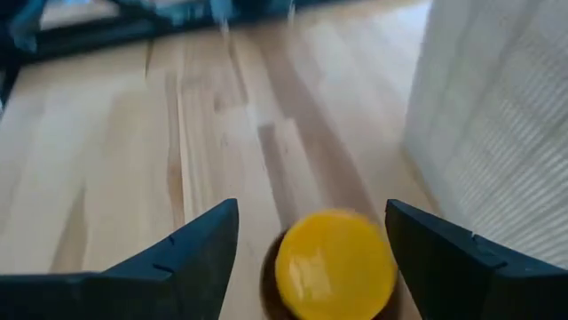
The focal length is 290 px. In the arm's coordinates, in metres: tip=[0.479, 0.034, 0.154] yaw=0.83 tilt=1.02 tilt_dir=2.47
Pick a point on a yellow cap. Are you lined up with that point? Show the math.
Yellow cap: pixel (336, 261)
Spot straight below the gripper: (318, 229)
Gap right in the image ≈ 0.006 m
Gap up in the image ≈ -0.014 m
Image right, in the arm's axes = (cos(yaw), sin(yaw)) = (cos(0.83), sin(0.83)) = (0.675, 0.738)
Image up, in the arm's axes = (-sin(yaw), cos(yaw)) = (-0.738, 0.675)
Move = gap right * image right + gap up * image up = 0.006 * (0.675, 0.738) + (-0.014) * (-0.738, 0.675) = (0.014, -0.005) m
Target = tip + move = (0.479, 0.034) + (0.014, -0.005) = (0.493, 0.029) m
Distance to move = sqrt(0.014^2 + (-0.005)^2) = 0.015 m
Lined up (within 0.02 m)? 0.015 < 0.02, so yes
